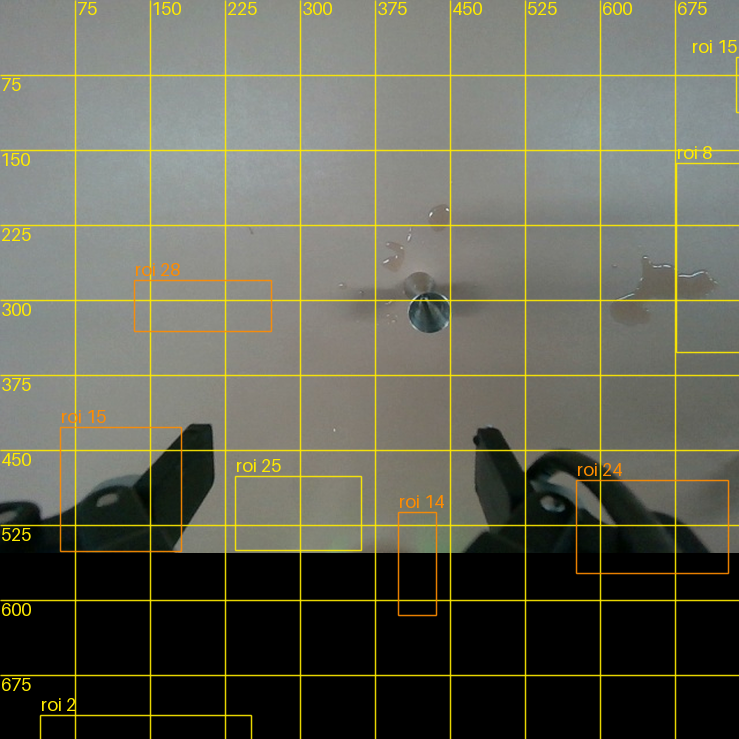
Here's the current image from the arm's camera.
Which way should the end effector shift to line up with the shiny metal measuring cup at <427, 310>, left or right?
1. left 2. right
2.
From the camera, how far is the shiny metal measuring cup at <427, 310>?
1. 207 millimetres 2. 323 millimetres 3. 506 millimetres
3.
